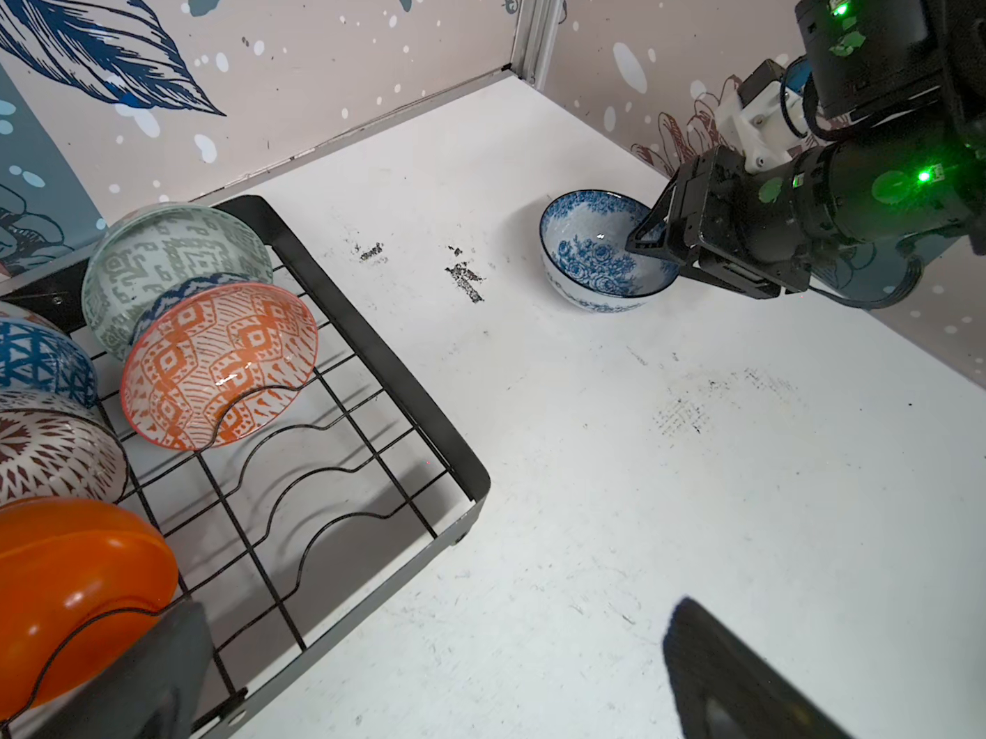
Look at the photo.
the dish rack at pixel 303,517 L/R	left
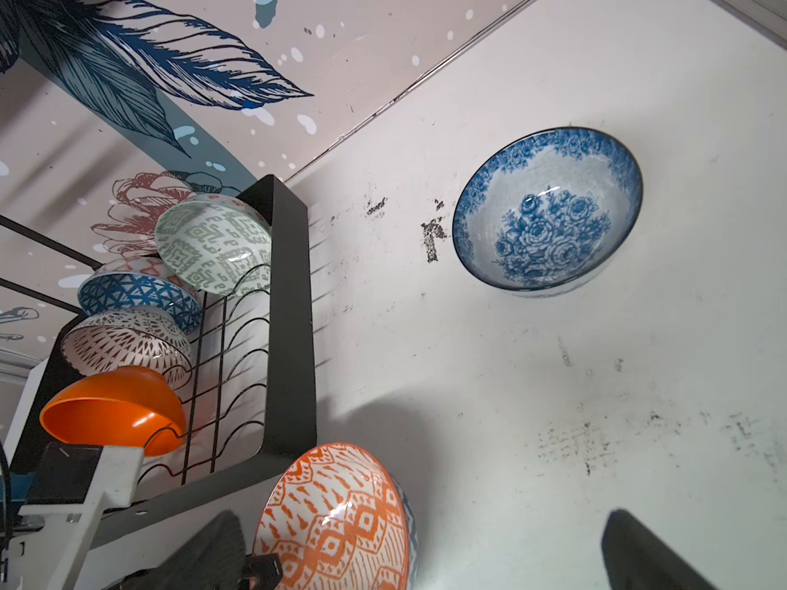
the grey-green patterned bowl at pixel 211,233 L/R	left
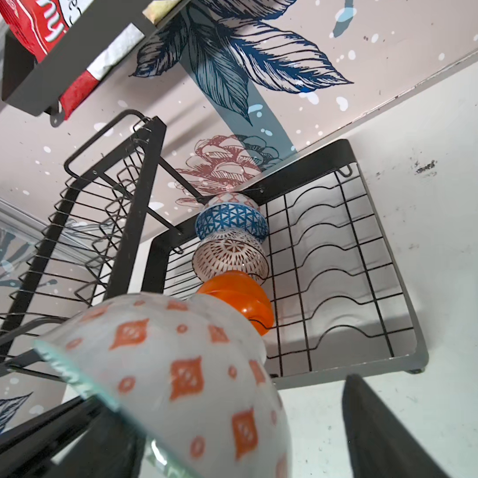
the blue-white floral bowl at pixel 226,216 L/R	left
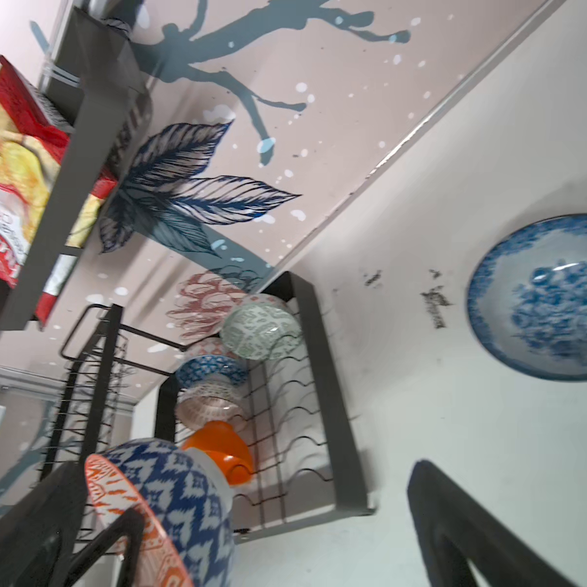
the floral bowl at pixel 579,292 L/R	right
